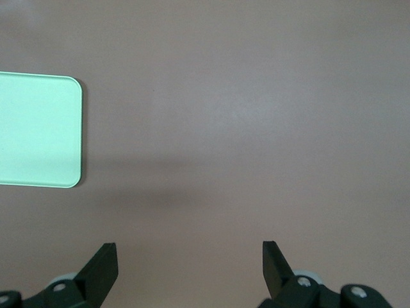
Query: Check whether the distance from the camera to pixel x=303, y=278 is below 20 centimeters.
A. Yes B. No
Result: A.
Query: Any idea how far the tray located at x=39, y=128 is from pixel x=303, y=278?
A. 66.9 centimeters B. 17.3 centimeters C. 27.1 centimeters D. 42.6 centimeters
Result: A.
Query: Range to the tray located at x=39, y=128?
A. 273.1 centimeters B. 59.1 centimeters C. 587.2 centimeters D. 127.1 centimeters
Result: B.
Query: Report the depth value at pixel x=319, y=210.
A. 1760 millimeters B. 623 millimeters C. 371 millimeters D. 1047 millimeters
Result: B.
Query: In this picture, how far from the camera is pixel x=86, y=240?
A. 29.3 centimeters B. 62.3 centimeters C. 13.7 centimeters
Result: B.
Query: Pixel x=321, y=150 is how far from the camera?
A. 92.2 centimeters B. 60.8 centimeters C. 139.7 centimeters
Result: B.
